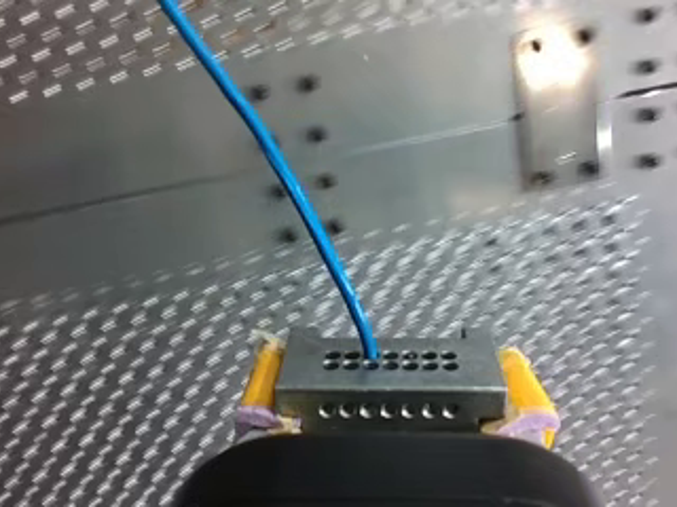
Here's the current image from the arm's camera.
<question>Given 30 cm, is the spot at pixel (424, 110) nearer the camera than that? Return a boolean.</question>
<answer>False</answer>
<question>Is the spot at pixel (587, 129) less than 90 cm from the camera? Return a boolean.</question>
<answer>True</answer>
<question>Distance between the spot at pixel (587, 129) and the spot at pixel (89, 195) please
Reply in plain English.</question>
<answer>Just about 31.7 cm.</answer>
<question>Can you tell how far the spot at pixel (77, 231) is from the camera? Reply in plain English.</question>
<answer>Roughly 41.9 cm from the viewpoint.</answer>
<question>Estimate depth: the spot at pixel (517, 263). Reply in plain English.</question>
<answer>Maybe 43.0 cm.</answer>
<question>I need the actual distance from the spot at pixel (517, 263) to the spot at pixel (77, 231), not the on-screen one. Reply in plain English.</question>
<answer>Best guess: 28.9 cm.</answer>
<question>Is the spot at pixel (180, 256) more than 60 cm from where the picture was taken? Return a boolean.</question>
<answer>False</answer>
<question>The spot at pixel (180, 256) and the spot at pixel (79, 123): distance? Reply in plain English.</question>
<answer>It comes to 9.9 cm.</answer>
